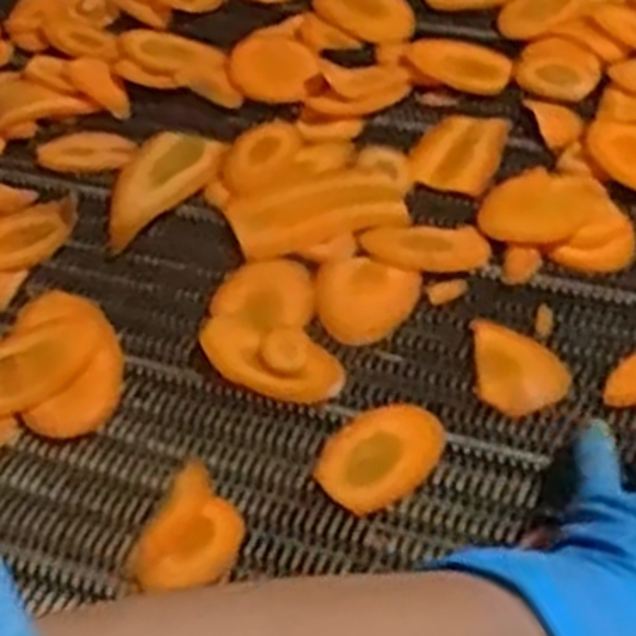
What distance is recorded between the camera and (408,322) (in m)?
0.61

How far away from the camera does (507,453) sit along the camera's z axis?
1.830ft

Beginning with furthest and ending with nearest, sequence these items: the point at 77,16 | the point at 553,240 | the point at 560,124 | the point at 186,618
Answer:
the point at 77,16
the point at 560,124
the point at 553,240
the point at 186,618

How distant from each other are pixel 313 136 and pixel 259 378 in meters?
0.20

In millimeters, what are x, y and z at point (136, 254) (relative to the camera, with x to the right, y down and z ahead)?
(-97, -34, 649)

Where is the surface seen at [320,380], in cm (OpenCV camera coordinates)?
(0.1, 2.9, 57.8)

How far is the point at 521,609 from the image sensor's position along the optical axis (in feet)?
1.30

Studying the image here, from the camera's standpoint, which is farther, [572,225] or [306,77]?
[306,77]

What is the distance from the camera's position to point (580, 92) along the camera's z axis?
0.76 m

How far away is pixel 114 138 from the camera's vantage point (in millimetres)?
726

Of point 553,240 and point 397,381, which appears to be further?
point 553,240

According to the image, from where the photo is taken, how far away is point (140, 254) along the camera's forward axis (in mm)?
649

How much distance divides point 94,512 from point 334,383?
0.415 ft

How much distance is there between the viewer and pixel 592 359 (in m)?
0.60

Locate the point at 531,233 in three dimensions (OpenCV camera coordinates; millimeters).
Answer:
(111, -45, 650)

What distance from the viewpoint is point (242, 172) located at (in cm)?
69.5

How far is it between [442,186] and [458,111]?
0.235 feet

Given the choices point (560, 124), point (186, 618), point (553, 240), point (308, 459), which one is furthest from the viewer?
point (560, 124)

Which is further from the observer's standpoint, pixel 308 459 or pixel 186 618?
pixel 308 459

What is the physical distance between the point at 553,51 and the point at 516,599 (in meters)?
0.47

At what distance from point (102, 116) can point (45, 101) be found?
0.04 meters

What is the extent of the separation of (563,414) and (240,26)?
38.8 centimetres

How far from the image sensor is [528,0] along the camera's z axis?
2.699 feet
